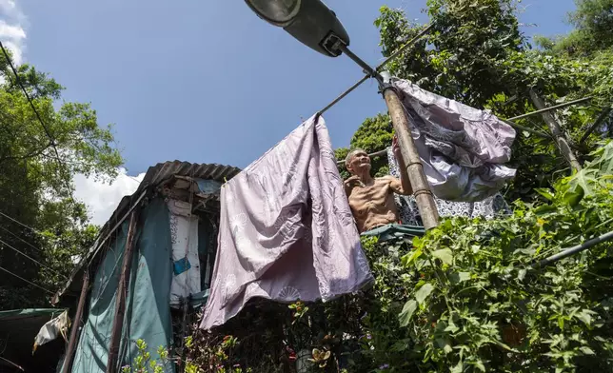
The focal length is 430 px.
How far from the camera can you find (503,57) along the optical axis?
5629 millimetres

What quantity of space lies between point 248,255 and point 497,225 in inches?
82.8

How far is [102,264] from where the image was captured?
23.9 ft

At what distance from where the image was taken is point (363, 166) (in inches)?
174

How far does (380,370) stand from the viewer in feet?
7.27

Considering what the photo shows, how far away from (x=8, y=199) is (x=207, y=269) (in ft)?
37.7

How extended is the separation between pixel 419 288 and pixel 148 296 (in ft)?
14.8

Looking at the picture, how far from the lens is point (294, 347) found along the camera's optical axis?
10.8 ft

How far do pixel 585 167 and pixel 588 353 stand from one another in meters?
0.85

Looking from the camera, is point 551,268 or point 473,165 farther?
point 473,165

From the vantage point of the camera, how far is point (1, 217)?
13703 millimetres

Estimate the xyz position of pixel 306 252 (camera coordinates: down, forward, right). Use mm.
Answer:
(522, 3365, 4)

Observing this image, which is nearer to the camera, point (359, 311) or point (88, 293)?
point (359, 311)

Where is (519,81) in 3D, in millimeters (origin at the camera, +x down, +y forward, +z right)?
(-1350, 5473, 2730)

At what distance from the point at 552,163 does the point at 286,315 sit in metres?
4.00

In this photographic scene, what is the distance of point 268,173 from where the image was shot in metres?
3.99

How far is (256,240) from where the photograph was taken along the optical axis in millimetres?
3639

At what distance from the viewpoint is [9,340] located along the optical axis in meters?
9.61

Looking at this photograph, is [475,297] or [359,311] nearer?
[475,297]

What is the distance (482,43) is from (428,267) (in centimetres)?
484

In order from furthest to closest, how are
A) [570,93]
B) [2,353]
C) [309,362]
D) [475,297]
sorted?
1. [2,353]
2. [570,93]
3. [309,362]
4. [475,297]

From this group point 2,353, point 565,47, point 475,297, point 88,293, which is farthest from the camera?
point 565,47

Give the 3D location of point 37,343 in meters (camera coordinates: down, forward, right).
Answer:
(2.95, 7.99, -5.04)
